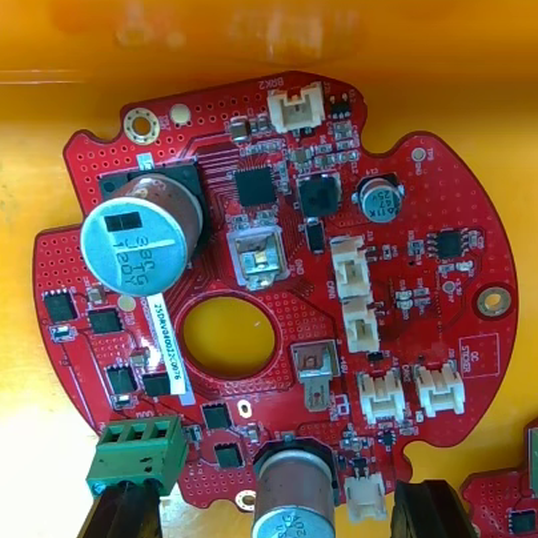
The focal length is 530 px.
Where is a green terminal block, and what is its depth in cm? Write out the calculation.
Pixel: (136, 454)
Edge pixels: (93, 457), (185, 455)
Size in the image = sqrt((185 - 93)^2 + (457 - 455)^2) = 92 px
Actual size: about 1.8 cm
Depth = focal length * actual size / size in the image = 530 * 1.8 / 92 = 10.4 cm
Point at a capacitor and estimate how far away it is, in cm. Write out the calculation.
Pixel: (294, 492)
Edge pixels: (255, 502), (335, 504)
Size in the image = sqrt((335 - 255)^2 + (504 - 502)^2) = 80 px
Actual size: about 1.6 cm
Depth = focal length * actual size / size in the image = 530 * 1.6 / 80 = 10.6 cm
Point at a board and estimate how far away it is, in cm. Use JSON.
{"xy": [374, 240], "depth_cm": 10.3}
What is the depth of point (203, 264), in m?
0.10
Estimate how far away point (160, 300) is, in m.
0.10
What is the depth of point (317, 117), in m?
0.09
